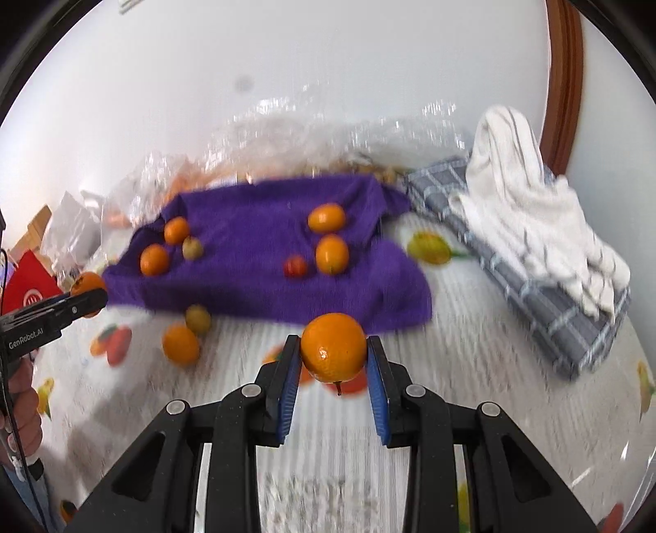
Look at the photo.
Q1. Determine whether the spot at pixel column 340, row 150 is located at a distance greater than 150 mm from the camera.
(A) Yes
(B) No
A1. A

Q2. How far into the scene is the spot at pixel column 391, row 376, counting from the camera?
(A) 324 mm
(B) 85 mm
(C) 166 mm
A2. B

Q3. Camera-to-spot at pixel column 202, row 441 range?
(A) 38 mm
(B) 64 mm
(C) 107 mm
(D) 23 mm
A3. B

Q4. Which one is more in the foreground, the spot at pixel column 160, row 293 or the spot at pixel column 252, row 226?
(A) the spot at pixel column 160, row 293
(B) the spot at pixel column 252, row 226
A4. A

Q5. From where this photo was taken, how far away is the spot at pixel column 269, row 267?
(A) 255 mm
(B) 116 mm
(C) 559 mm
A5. A

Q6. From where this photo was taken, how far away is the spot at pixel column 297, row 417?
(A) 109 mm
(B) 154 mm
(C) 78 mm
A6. B

